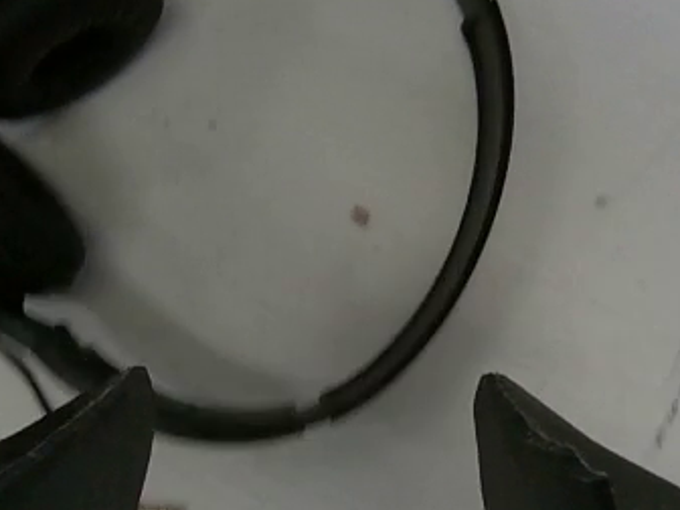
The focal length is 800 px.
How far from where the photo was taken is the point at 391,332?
24.3 centimetres

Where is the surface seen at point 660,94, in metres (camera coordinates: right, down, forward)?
(0.097, -0.048, 0.240)

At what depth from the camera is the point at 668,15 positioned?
24.2cm

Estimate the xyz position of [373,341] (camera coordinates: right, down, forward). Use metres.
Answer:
(0.010, 0.027, 0.243)

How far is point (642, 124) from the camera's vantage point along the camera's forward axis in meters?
0.240

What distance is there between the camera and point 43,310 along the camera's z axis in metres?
0.255

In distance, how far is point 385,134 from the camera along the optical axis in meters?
0.248

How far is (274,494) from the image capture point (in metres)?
0.242

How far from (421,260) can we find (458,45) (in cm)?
6.7

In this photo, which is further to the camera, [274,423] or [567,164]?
[567,164]

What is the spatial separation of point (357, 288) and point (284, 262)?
0.079 feet

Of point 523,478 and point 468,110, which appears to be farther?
point 468,110

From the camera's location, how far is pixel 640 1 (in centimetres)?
24.3

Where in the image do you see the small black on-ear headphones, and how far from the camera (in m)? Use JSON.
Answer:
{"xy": [486, 112], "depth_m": 0.229}

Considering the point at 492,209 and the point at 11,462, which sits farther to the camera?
the point at 492,209

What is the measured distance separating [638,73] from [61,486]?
8.16 inches

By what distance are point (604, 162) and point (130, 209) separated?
0.148 m

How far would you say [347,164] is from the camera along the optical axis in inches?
9.78
